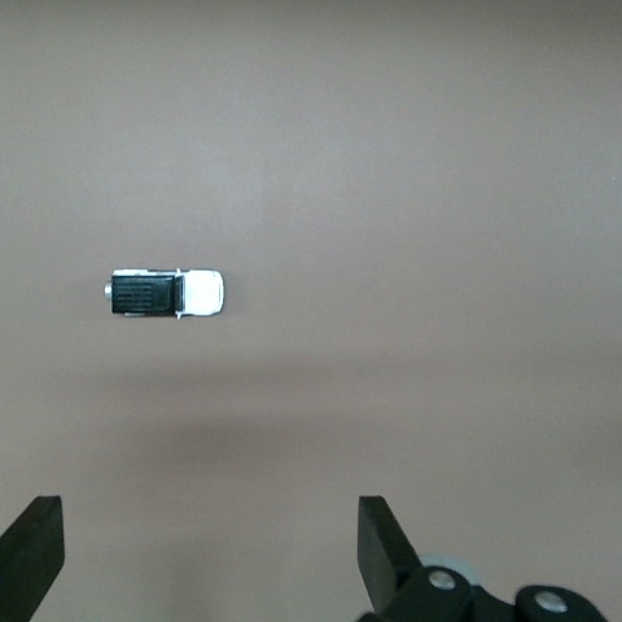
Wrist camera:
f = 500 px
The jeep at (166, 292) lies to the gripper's left.
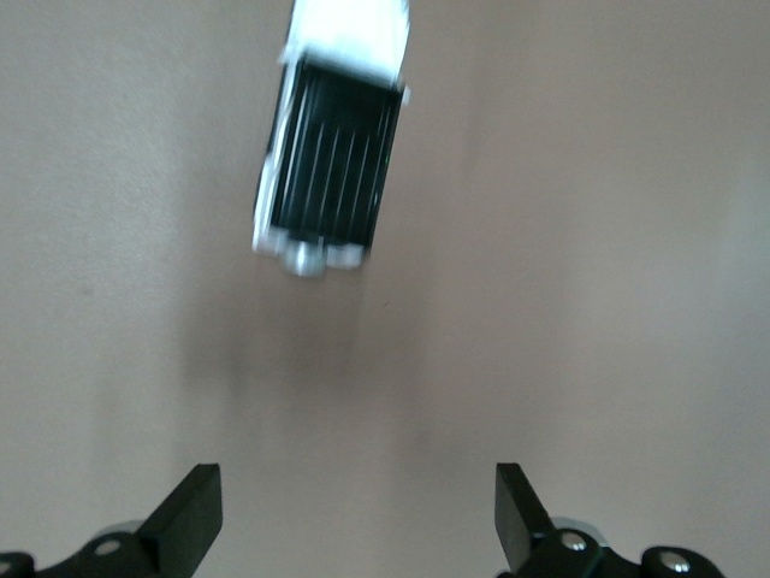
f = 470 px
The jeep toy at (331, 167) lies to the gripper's left.
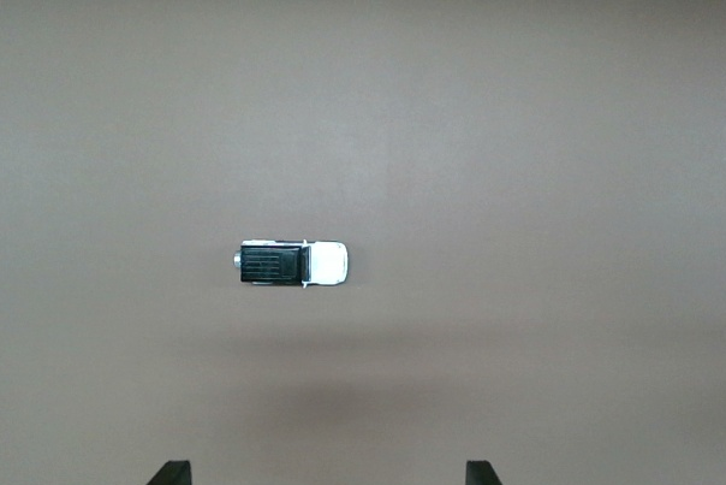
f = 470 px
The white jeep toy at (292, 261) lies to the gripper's left.
